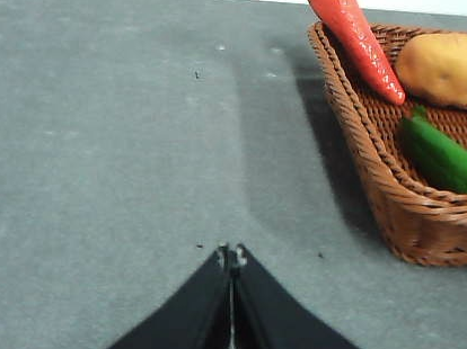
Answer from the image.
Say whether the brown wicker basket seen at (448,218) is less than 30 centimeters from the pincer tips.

Yep.

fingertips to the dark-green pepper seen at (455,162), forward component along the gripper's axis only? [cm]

19.9 centimeters.

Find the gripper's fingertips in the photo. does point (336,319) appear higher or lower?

Lower.

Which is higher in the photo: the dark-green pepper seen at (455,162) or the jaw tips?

The dark-green pepper seen at (455,162).

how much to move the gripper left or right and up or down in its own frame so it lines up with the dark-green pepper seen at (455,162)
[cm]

Right 14.6 centimeters, down 4.9 centimeters.

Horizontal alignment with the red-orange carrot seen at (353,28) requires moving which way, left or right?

Right.

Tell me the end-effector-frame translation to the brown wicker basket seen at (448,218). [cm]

Right 10.6 centimeters, down 4.5 centimeters, forward 11.1 centimeters.

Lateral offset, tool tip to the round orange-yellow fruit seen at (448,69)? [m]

Right 0.186 meters.

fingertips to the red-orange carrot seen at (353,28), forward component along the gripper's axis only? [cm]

35.5 centimeters.

